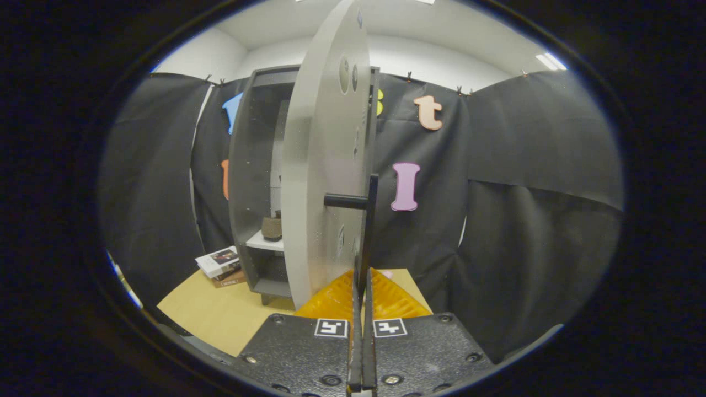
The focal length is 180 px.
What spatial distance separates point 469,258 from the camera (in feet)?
3.55

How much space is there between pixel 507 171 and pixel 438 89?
764 millimetres

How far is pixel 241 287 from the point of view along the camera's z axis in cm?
62.3

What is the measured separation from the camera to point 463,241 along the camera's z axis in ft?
3.67

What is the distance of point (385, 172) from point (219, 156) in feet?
3.41

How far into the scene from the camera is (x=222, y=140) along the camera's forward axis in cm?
83.0

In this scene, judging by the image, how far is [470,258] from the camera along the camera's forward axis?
107.5 cm

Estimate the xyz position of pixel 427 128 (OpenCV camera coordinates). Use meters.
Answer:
(0.408, -0.536, 0.944)

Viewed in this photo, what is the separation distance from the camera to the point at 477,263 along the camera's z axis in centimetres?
102.1

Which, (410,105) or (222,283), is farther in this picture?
(410,105)

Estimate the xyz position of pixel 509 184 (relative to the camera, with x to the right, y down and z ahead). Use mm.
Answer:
(905, -144, 808)

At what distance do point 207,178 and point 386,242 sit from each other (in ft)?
4.06

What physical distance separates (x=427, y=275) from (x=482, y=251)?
43.7cm

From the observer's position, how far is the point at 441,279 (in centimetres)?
113.7

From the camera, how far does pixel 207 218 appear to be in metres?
0.88

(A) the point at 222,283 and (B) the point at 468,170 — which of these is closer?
(A) the point at 222,283

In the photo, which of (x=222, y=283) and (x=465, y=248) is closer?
(x=222, y=283)
